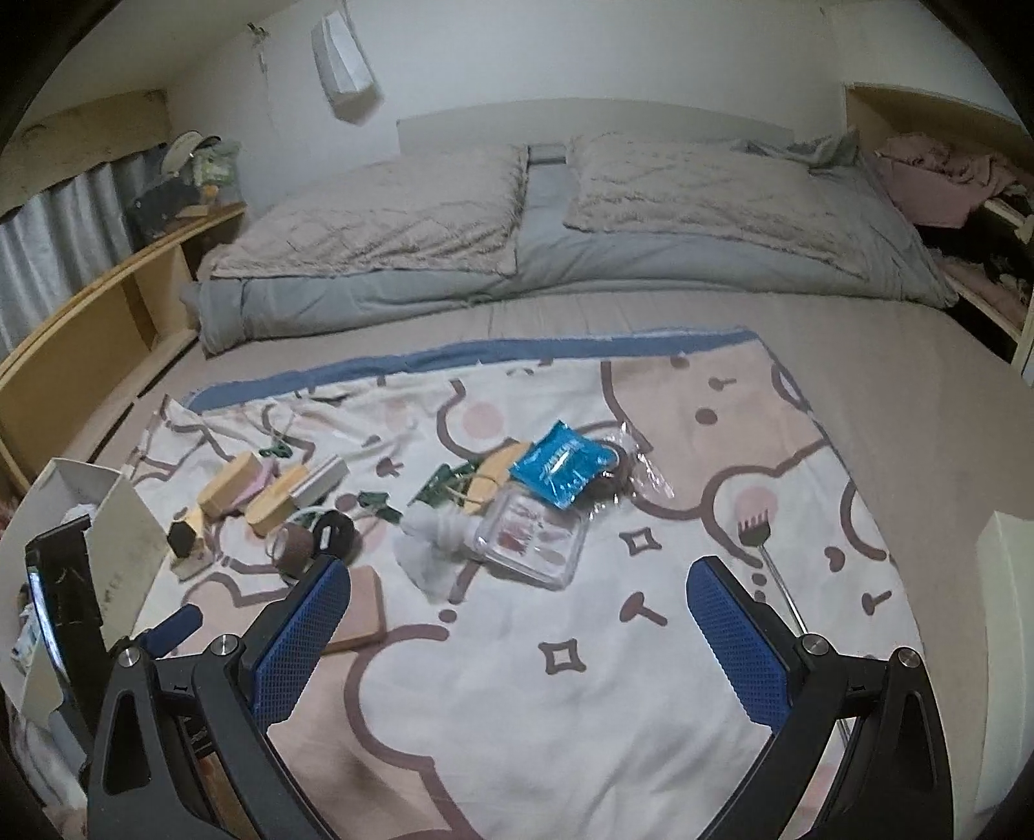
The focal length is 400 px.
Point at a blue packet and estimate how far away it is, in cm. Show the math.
Position in the image: (558, 468)
Endpoints: (534, 492), (589, 439)
Apparent span = sqrt((589 - 534)**2 + (492 - 439)**2) = 76 px
Physical span ~ 6.2 cm
Distance = focal length * physical span / apparent span = 400 * 6.2 / 76 = 32.6 cm
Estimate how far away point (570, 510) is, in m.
0.314
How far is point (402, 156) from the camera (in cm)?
80.5
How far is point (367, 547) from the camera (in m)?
0.312
